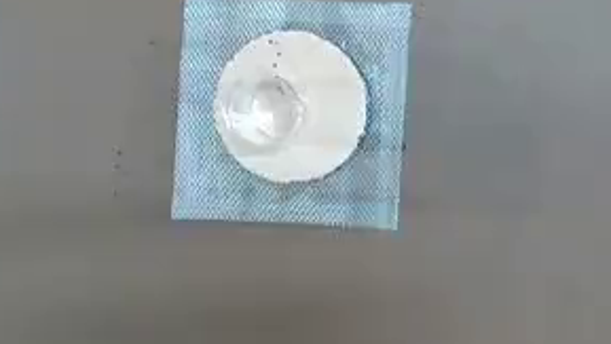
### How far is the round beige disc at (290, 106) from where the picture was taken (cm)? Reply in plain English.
The estimated depth of the round beige disc at (290, 106) from the camera is 44.3 centimeters.

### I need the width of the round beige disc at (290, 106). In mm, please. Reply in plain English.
The true width of the round beige disc at (290, 106) is 82 millimeters.

